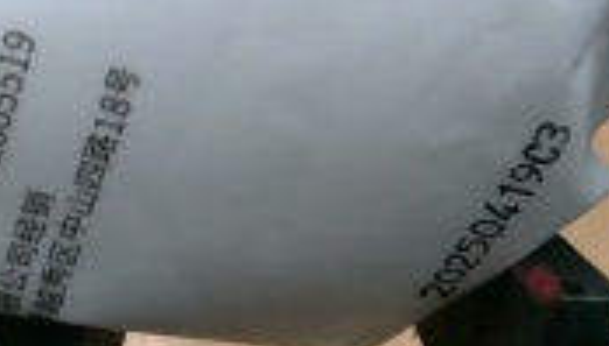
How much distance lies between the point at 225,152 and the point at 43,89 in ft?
0.054

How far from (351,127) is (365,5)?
0.014 metres

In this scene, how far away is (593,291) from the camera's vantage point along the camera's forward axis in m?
0.074

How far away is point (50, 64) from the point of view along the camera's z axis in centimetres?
5.9

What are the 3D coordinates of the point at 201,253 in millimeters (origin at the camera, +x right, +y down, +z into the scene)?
(-10, 8, 71)

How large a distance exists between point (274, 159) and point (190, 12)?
1.5 centimetres

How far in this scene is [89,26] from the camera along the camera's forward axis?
59mm

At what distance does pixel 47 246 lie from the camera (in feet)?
0.219

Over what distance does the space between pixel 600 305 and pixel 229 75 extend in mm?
40

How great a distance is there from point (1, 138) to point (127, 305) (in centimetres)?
1.9

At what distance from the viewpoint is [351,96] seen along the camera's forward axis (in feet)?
0.222

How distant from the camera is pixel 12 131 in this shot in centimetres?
6.0

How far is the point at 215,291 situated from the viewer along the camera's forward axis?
74 mm

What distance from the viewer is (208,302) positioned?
75mm

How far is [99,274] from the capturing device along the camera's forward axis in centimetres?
7.0

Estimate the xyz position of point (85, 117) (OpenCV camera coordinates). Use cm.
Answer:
(-1.8, -0.5, 6.2)

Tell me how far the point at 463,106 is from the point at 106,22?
0.032 metres

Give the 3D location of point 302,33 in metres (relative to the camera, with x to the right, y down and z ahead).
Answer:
(0.000, -0.012, 0.065)
